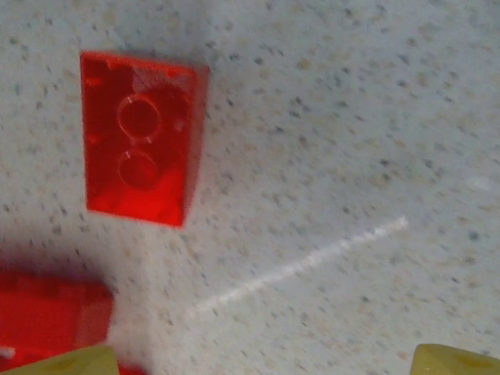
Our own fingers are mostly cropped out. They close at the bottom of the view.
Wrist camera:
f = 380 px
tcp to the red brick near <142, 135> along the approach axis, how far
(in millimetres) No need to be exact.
~43 mm
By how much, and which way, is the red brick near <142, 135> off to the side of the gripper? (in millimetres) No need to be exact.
left 35 mm
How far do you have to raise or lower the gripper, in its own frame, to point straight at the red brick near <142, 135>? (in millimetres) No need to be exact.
up 46 mm
